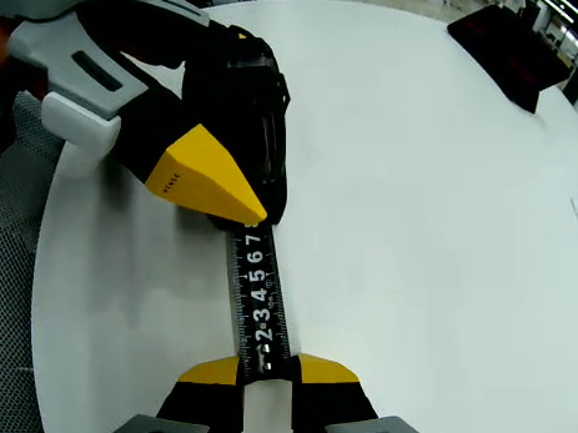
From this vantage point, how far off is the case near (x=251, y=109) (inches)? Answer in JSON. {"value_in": 4.7}
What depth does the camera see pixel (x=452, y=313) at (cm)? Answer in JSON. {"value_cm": 13.7}
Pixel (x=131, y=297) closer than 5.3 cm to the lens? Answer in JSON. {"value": false}
